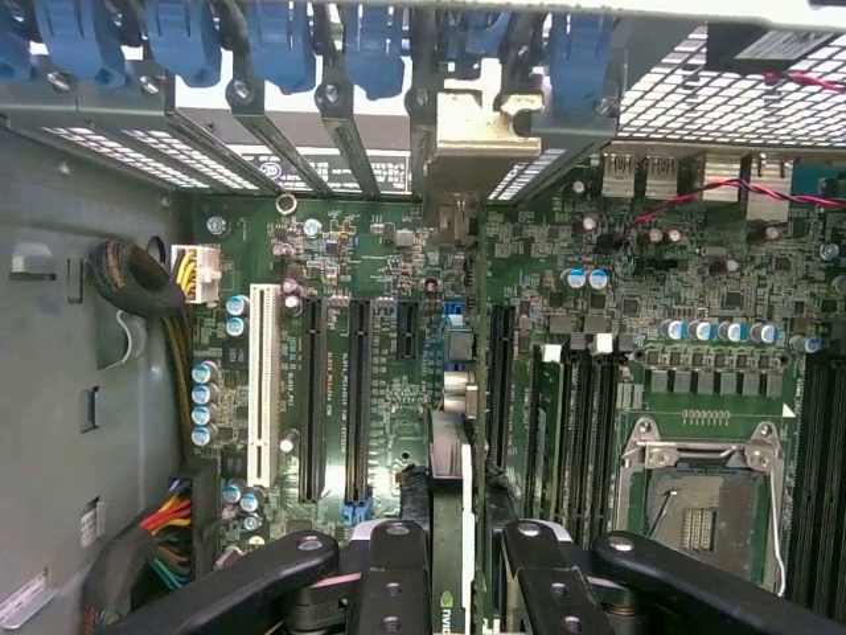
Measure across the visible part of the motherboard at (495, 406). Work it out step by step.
True size ≈ 27.2 cm
Edge pixels: (196, 406), (803, 406)
Size in pixels = 803 - 196 = 607 px
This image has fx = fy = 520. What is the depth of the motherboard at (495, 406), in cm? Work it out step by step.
Depth = focal length · true size / size in pixels = 520 · 27.2 / 607 = 23.3 cm
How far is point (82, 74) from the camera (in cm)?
10.7
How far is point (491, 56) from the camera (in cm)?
11.4
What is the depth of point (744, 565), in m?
0.237
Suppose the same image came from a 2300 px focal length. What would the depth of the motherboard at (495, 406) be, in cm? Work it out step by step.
Depth = focal length · true size / size in pixels = 2300 · 27.2 / 607 = 103.1 cm
